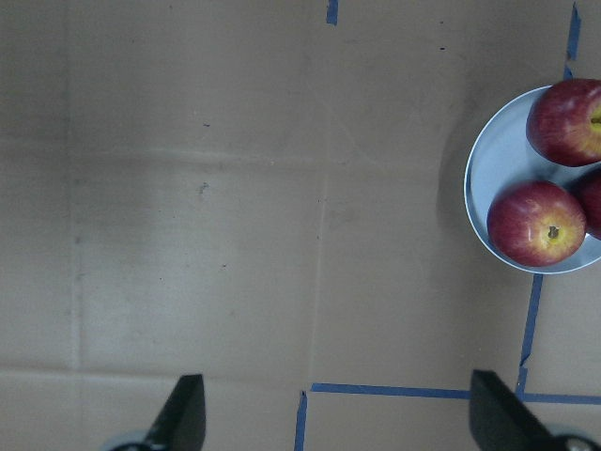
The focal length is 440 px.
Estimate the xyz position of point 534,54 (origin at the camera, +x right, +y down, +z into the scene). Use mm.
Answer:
(225, -167, 418)

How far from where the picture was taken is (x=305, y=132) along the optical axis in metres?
0.426

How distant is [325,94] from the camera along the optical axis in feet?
1.379

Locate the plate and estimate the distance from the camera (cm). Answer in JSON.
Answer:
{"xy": [488, 188], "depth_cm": 43.4}

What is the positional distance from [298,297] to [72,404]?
0.873 ft

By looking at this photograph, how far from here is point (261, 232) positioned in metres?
0.440

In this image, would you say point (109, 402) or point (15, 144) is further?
point (109, 402)

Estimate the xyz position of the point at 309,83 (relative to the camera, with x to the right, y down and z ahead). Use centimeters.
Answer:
(0.7, -13.8, 41.8)

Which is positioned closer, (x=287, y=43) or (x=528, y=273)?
(x=287, y=43)

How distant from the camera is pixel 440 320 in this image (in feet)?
1.504

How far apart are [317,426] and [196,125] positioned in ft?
1.119

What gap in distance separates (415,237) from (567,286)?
171mm

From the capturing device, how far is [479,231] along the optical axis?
0.428 metres

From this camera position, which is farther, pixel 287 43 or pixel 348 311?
pixel 348 311

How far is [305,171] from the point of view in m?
0.431

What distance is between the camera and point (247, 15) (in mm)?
408

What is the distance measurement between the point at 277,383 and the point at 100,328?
193 mm

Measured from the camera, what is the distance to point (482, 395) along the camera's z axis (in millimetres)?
135
